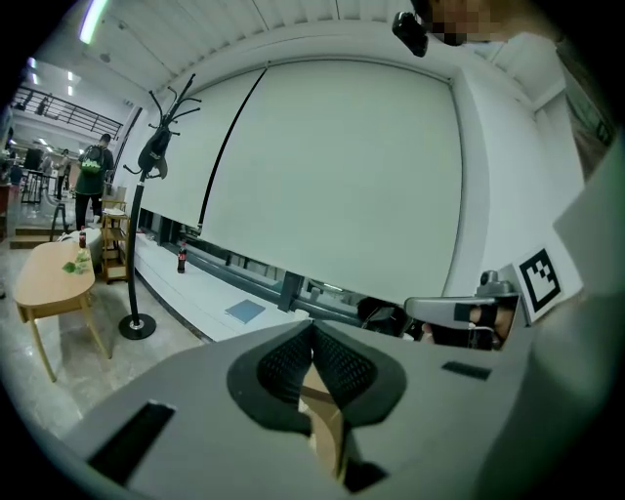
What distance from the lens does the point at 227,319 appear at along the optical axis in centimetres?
71.8

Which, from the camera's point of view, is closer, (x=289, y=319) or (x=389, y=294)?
(x=389, y=294)

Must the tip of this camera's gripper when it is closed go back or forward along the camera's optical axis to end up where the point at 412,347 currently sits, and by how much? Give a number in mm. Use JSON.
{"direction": "back", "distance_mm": 52}

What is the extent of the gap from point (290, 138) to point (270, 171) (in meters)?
0.266

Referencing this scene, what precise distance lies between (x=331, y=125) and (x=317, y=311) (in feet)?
4.039

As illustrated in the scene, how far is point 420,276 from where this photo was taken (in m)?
0.705

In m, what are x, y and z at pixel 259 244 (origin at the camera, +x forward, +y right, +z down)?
(0.893, -0.329, -0.031)

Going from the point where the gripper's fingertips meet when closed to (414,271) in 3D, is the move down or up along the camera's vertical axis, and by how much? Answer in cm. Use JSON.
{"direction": "down", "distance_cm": 6.9}

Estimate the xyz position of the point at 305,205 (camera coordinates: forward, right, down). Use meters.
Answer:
(0.826, -0.039, -0.253)

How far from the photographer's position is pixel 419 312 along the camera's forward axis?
0.466 ft

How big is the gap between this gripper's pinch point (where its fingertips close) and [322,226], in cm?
72.3

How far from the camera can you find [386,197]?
28.93 inches

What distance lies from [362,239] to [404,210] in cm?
28.9

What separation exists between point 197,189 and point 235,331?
1.149m

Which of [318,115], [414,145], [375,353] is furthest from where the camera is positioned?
[318,115]

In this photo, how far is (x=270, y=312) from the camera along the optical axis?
2.846 ft

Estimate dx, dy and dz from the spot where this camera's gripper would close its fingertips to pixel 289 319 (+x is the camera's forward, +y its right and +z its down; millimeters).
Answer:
(740, -145, 377)

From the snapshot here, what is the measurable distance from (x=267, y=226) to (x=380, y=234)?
658 mm

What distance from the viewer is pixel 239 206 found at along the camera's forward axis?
92.5cm

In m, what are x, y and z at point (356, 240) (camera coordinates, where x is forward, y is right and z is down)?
(0.771, 0.241, -0.048)

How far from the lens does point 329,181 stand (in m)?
0.794

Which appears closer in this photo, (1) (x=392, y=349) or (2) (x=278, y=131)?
(1) (x=392, y=349)

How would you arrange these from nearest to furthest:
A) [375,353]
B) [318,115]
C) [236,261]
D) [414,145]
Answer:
1. [375,353]
2. [414,145]
3. [318,115]
4. [236,261]

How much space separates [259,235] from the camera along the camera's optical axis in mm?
892

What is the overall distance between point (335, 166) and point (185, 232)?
189.5 centimetres

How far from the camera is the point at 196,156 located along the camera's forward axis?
103.1cm
